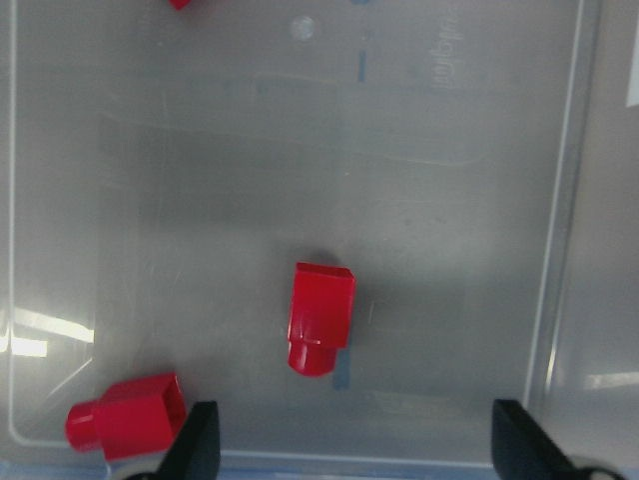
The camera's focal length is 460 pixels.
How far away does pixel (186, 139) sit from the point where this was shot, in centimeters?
25.6 centimeters
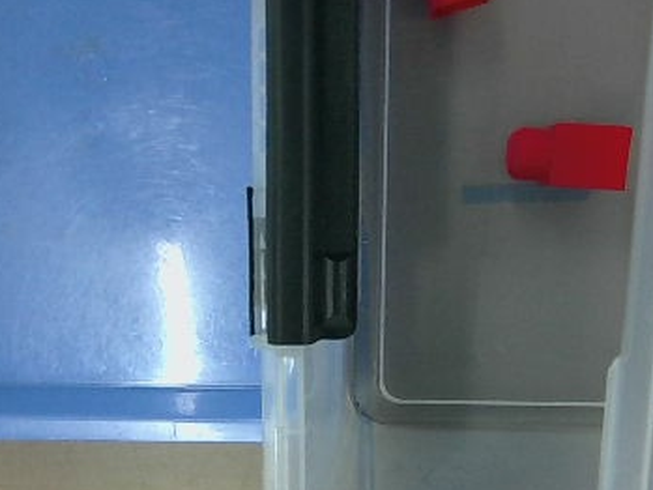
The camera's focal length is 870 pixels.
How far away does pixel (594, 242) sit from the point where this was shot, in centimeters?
46.9 centimeters
